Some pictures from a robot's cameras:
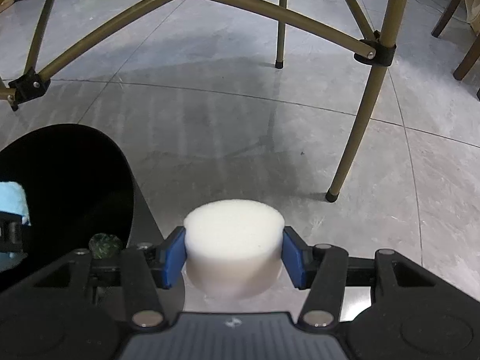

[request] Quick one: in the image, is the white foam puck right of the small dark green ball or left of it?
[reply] right
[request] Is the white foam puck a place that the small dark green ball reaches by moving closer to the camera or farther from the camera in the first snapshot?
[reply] closer
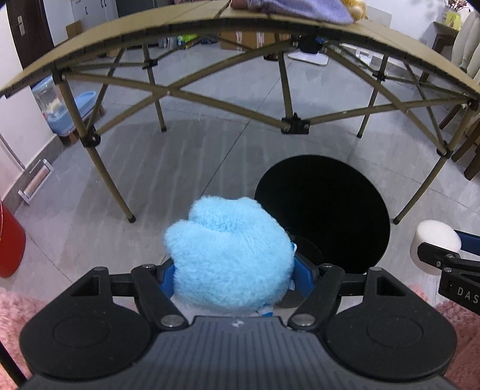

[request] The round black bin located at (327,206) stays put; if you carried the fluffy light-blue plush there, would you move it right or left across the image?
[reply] right
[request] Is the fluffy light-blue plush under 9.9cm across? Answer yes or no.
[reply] yes
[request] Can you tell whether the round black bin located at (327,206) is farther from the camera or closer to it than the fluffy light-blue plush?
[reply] farther
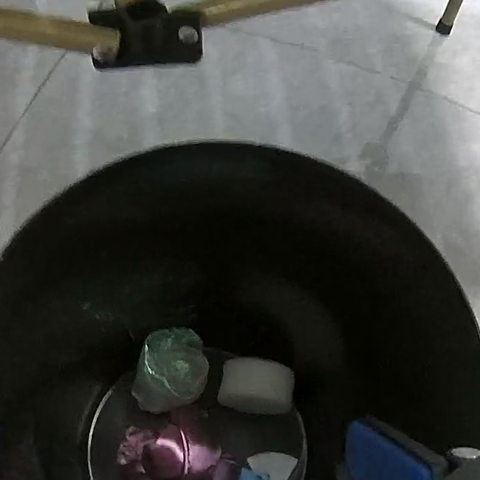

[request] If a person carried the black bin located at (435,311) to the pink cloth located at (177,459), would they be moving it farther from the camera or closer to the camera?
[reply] farther
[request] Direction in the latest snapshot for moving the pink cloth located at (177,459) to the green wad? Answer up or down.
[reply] up
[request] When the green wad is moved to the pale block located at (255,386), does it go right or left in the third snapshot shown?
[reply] right
